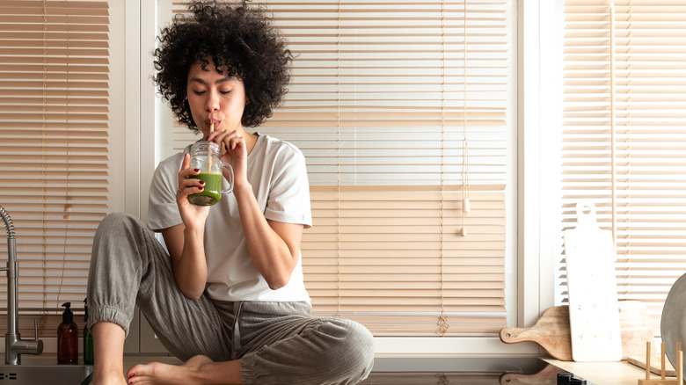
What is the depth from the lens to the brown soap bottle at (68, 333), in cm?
186.6
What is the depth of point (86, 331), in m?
1.836
